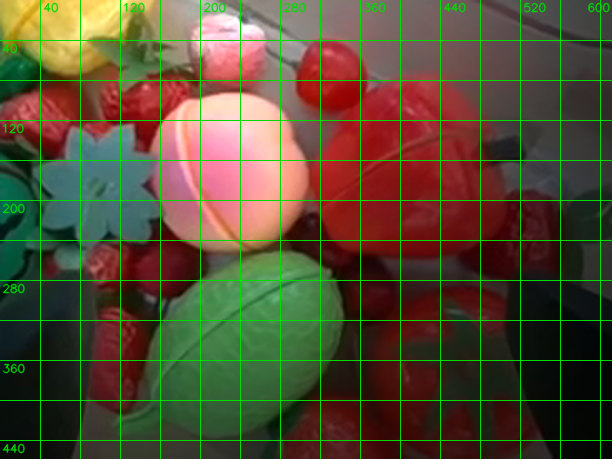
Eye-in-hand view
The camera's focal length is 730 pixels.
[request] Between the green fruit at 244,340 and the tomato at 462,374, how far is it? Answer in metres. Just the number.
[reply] 0.064
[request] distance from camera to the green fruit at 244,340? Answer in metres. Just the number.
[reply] 0.228
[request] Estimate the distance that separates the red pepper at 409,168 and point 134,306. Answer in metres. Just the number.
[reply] 0.104
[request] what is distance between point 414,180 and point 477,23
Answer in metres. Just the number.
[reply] 0.087
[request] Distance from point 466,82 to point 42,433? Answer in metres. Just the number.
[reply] 0.225
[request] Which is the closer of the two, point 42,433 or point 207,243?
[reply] point 42,433
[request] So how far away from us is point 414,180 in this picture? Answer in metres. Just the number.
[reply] 0.222
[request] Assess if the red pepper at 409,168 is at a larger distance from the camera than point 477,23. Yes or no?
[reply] no
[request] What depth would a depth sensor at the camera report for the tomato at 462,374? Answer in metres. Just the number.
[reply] 0.220
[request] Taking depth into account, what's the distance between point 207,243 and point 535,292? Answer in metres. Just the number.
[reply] 0.149
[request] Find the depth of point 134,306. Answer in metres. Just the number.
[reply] 0.251
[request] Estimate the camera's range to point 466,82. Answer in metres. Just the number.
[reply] 0.275
